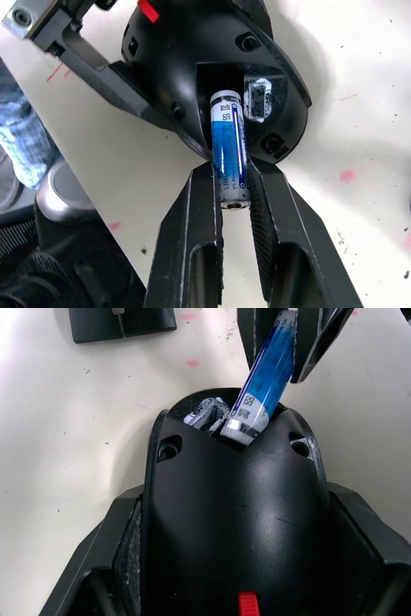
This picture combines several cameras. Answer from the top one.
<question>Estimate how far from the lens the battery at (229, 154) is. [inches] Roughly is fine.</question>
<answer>4 inches</answer>
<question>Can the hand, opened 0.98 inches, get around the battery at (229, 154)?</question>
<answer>Yes</answer>
